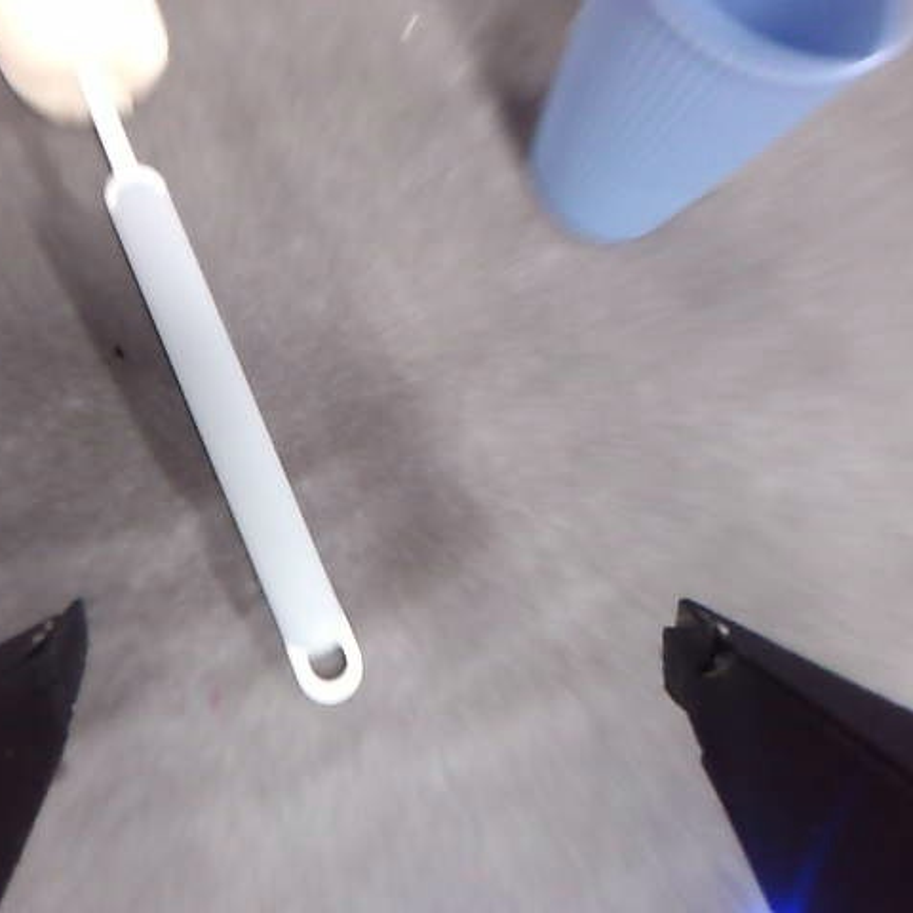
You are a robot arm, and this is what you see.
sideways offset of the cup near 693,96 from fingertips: 8.4 centimetres to the right.
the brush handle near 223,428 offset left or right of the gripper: 4.6 centimetres to the left.
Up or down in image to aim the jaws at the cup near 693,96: Up.
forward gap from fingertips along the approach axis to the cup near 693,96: 13.8 centimetres.
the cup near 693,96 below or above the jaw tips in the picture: Above.
